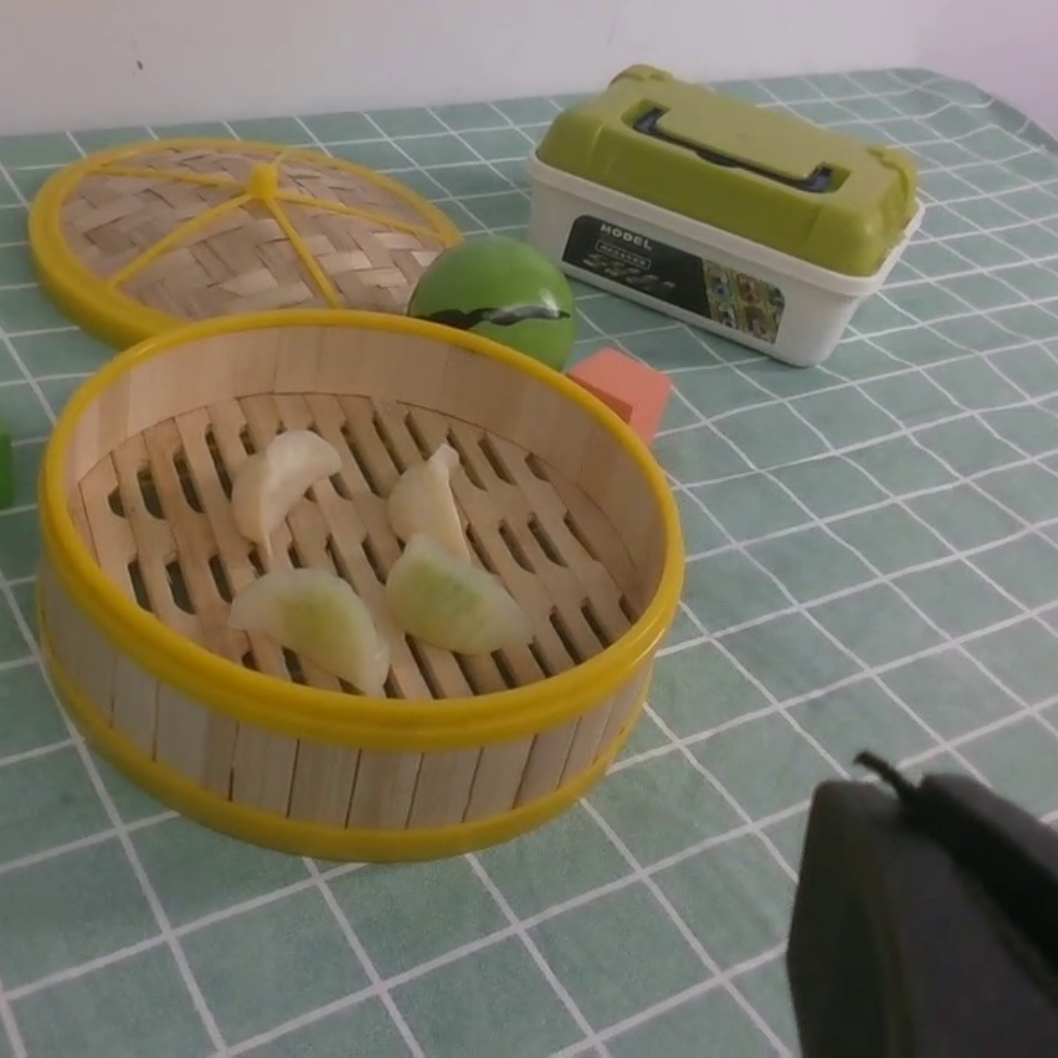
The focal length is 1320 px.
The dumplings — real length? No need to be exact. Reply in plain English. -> At full length, the dumplings measures close to 2in.
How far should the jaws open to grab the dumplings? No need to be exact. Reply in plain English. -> The dumplings is approximately 1in in width.
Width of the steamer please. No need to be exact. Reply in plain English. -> The real-world width of the steamer is close to 8in.
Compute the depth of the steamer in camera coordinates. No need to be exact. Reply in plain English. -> From the lens, the steamer is about 15in away.
